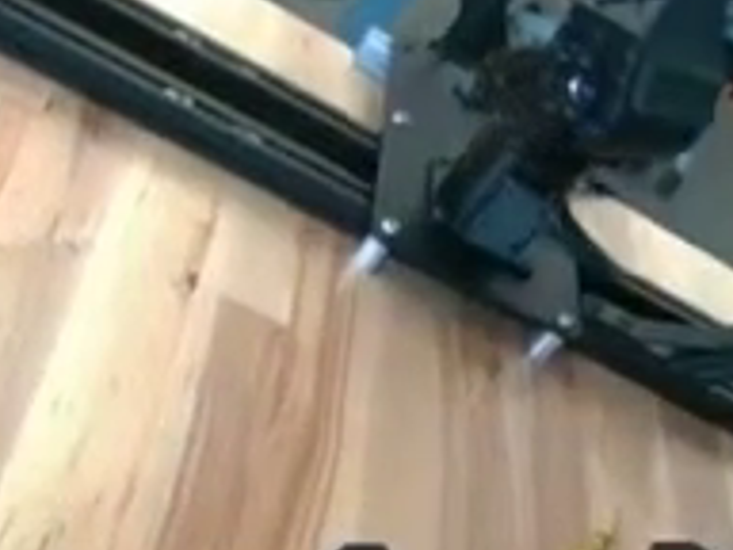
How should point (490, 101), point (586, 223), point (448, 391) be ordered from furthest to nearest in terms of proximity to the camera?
point (586, 223), point (490, 101), point (448, 391)

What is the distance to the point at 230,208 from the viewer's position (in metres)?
0.603

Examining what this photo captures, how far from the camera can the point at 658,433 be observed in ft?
2.166

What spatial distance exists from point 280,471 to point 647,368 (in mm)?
266

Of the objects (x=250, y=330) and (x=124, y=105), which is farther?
(x=124, y=105)

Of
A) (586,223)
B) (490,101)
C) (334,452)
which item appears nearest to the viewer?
(334,452)

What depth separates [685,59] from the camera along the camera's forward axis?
0.568 m

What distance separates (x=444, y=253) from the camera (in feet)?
2.077

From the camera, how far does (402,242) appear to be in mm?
623

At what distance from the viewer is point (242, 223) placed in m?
0.597

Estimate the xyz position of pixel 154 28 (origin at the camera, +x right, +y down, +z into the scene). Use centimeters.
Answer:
(-10.6, -12.3, 64.2)

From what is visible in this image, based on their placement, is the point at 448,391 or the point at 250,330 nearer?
the point at 250,330

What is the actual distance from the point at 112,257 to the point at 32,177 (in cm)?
5.0

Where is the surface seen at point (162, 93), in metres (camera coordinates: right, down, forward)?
(-0.097, -0.086, 0.608)

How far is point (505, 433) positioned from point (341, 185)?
0.154 m

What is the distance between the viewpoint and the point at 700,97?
1.899ft

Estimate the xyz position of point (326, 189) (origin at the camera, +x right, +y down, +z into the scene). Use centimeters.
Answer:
(-1.9, -4.2, 62.8)

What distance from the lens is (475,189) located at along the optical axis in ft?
2.061

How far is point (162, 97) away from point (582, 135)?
0.201m

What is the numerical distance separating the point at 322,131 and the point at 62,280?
0.202 metres

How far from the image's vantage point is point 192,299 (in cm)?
53.9

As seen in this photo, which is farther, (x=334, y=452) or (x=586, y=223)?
(x=586, y=223)

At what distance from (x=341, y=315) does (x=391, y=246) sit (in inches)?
2.09
